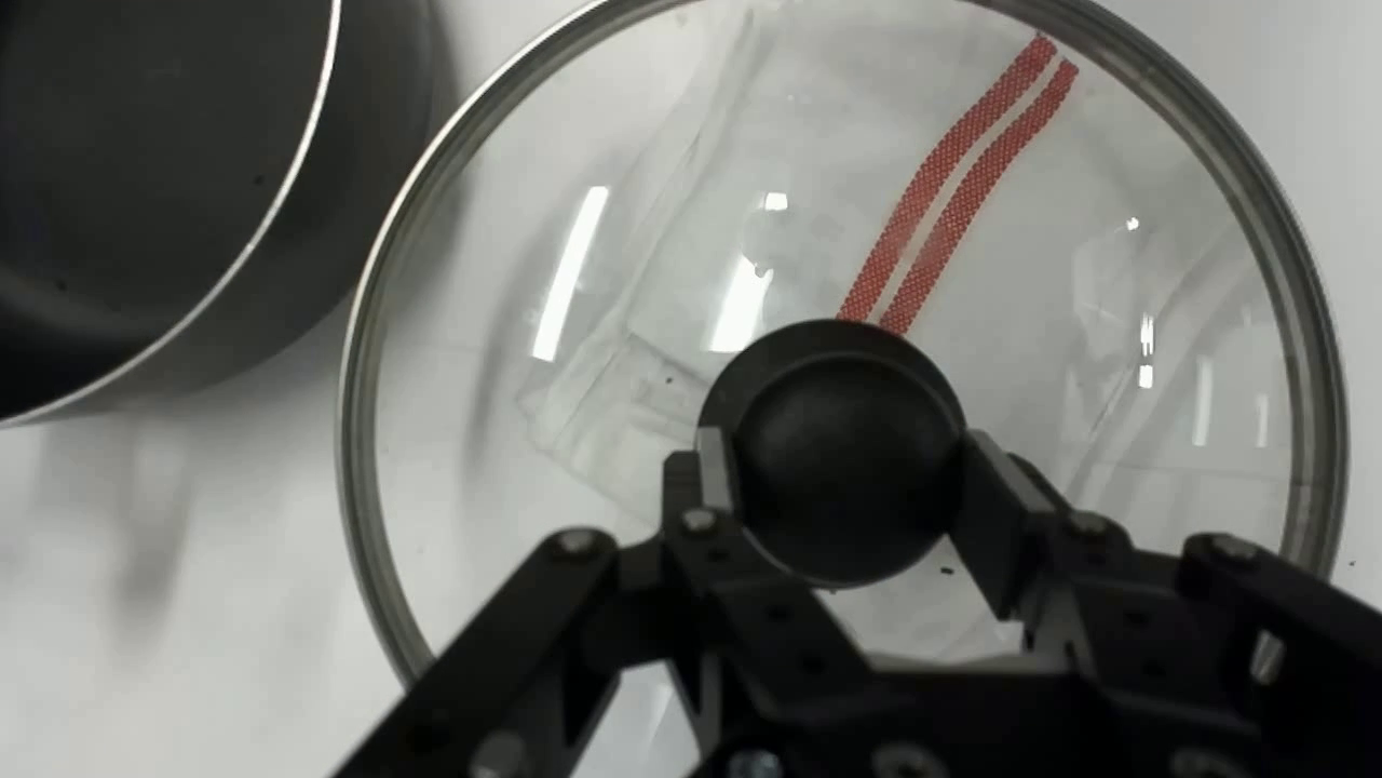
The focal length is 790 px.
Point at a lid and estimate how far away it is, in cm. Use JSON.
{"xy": [937, 169], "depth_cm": 28.1}
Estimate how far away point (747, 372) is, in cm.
16.6
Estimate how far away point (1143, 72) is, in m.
0.185
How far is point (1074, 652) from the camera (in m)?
0.094
